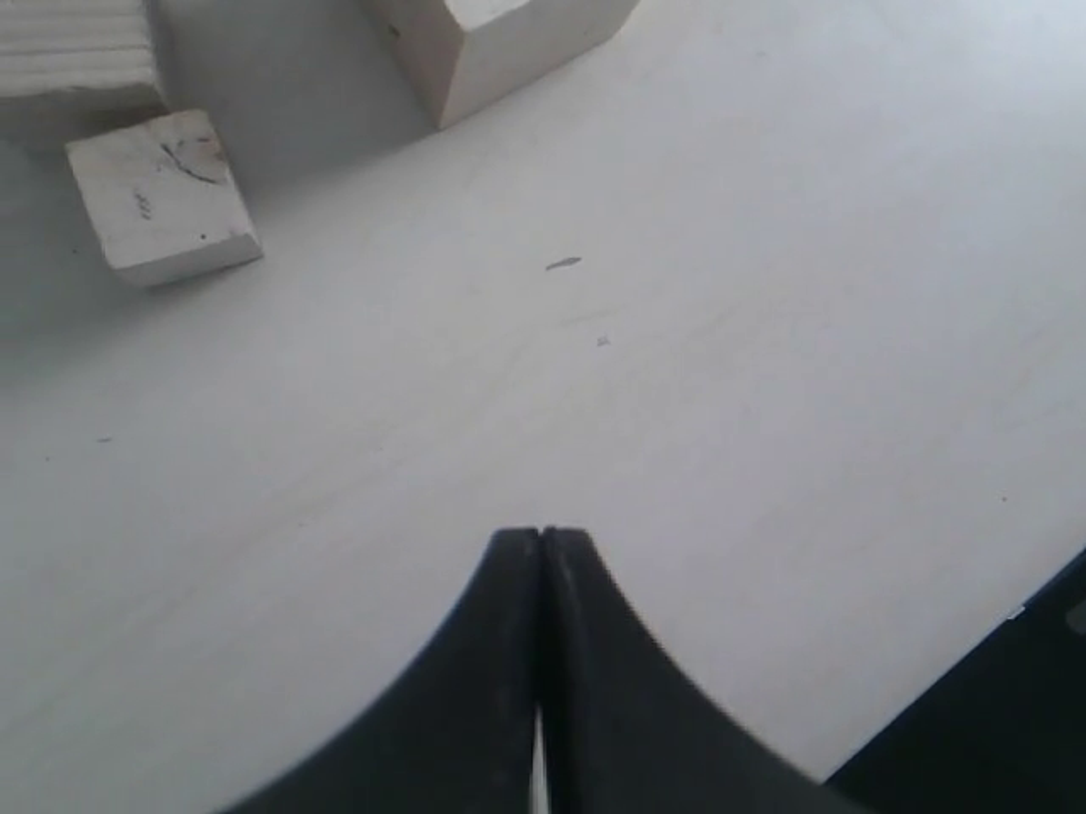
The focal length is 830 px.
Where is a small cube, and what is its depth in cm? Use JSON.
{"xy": [167, 212], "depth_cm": 24.3}
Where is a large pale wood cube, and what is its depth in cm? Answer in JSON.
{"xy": [465, 51], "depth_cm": 23.6}
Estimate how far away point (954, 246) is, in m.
0.341
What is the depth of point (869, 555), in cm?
32.6
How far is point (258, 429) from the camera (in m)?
0.282
